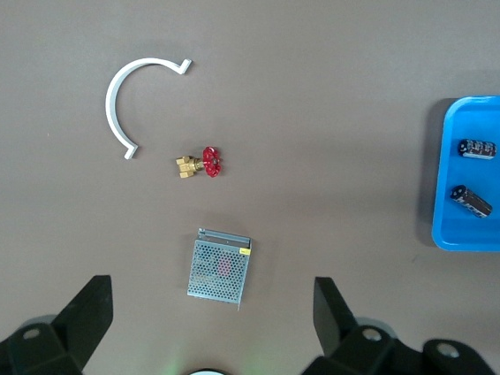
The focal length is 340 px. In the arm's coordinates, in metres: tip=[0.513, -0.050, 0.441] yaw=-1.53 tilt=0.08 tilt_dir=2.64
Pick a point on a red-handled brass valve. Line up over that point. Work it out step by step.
Red-handled brass valve: at (189, 164)
Spot straight below the gripper: (238, 162)
Gap right in the picture ~ -0.083 m
Gap up in the picture ~ 0.001 m
Picture right, in the arm's axes = (cos(yaw), sin(yaw)) = (cos(-1.53), sin(-1.53)) = (0.041, -0.999)
Picture up, in the arm's axes = (-sin(yaw), cos(yaw)) = (0.999, 0.041)
Move = gap right * picture right + gap up * picture up = -0.083 * (0.041, -0.999) + 0.001 * (0.999, 0.041) = (-0.002, 0.083) m
Goal = tip + move = (0.513, -0.050) + (-0.002, 0.083) = (0.511, 0.033) m
Length of the move = sqrt((-0.002)**2 + 0.083**2) = 0.083 m
Lined up before moving (within 0.02 m)? 0.083 >= 0.02, so no
